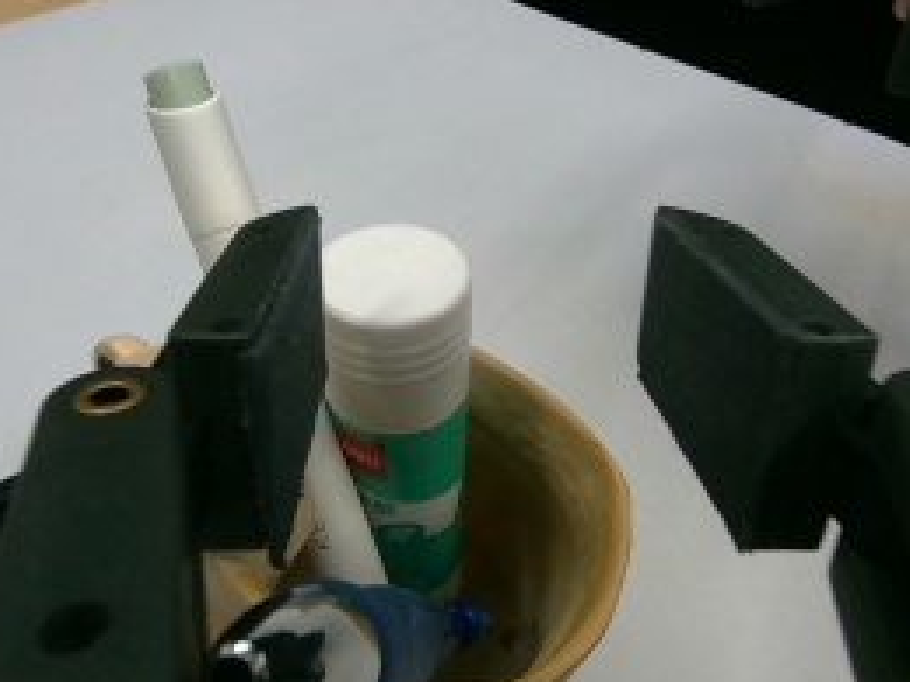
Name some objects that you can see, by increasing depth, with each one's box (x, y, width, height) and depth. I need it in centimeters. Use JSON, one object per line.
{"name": "green glue stick", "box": [322, 224, 150, 374], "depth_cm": 11.6}
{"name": "white marker", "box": [144, 59, 244, 525], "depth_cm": 12.3}

